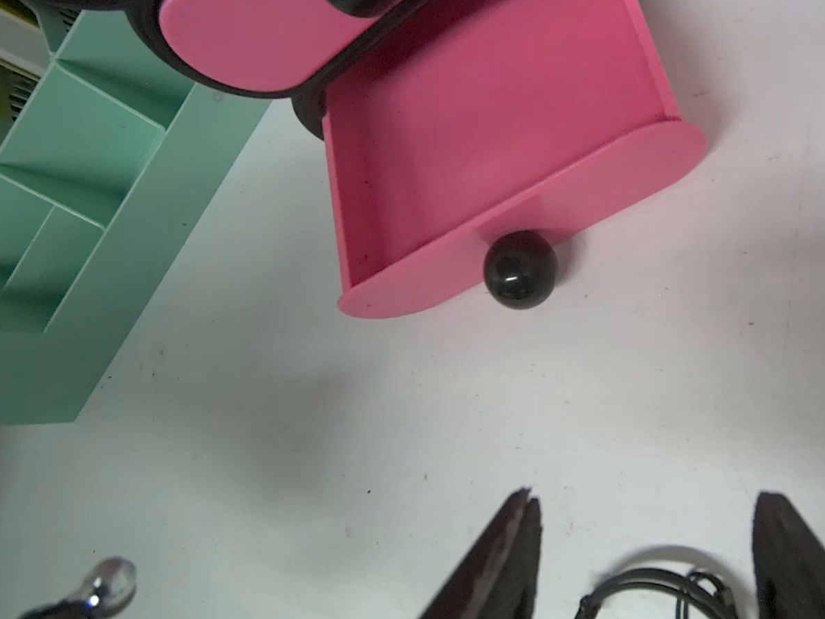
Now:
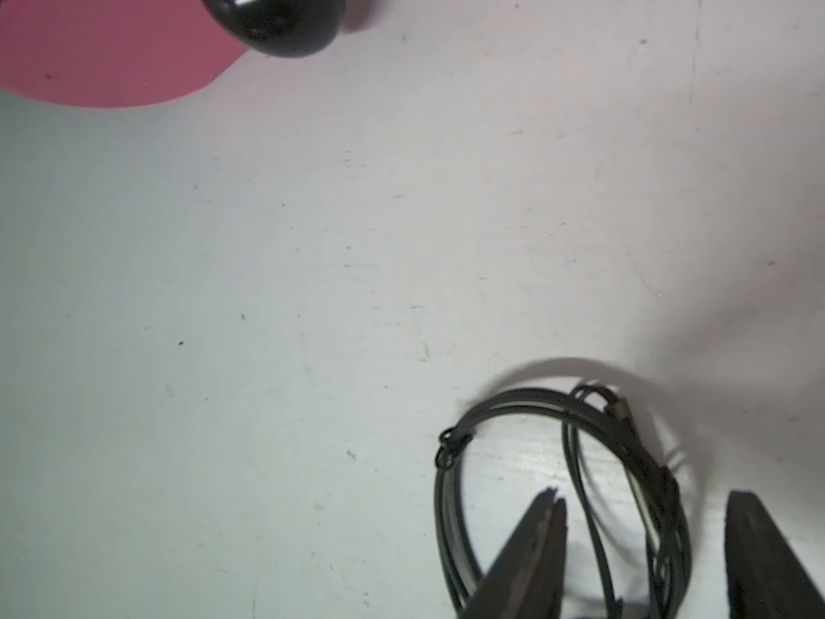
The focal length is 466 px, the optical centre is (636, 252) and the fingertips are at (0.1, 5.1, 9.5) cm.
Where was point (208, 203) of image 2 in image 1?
[420, 386]
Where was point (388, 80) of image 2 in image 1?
[570, 321]
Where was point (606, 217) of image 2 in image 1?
[720, 439]
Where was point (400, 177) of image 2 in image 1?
[569, 388]
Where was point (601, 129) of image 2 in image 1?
[719, 377]
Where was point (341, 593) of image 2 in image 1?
out of view
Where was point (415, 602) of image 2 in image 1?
out of view
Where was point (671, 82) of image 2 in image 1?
[769, 350]
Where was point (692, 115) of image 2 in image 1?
[783, 376]
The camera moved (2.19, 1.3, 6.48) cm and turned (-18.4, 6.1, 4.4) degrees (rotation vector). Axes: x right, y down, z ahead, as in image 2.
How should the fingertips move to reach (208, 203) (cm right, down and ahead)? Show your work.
Match in image 1: (420, 386)
Lens distortion: small
Corrected for the turn = (420, 386) rotated by (18.4, -6.1, -4.4) degrees = (373, 254)
Disparity in x = 373 - 208 = 165 px
Pixels from centre = 373 - 636 = -263 px
Depth = (focal length * move right - pixels from centre * move ahead) / disparity = (466 * 2.19 - (-263) * 6.48) / 165 = (1020.54 - (-1704.24)) / 165 = 2724.78 / 165 = 16.5 cm
Right of the camera = (x - centre x) * depth / focal length = (208 - 636) * 16.5 / 466 = -15.2 cm
Down from the camera = (y - centre y) * depth / focal length = (203 - 252) * 16.5 / 466 = -1.7 cm
From the fingertips = (right, down, depth) - fingertips = (-15.2, -1.7, 16.5) - (0.1, 5.1, 9.5) = (-15.3, -6.8, 7.0) cm
Between the fingers? no
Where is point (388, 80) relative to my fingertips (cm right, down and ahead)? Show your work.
Match in image 1: (570, 321)
Lens distortion: small
Corrected for the turn = (570, 321) rotated by (18.4, -6.1, -4.4) degrees = (518, 177)
Disparity in x = 518 - 388 = 130 px
Pixels from centre = 518 - 636 = -118 px
Depth = (focal length * move right - pixels from centre * move ahead) / disparity = (466 * 2.19 - (-118) * 6.48) / 130 = (1020.54 - (-764.64)) / 130 = 1785.18 / 130 = 13.7 cm
Right of the camera: about -7.3 cm
Down from the camera: about -4.7 cm
From the fingertips = (right, down, depth) - fingertips = (-7.3, -4.7, 13.7) - (0.1, 5.1, 9.5) = (-7.4, -9.8, 4.2) cm
Between the fingers? no
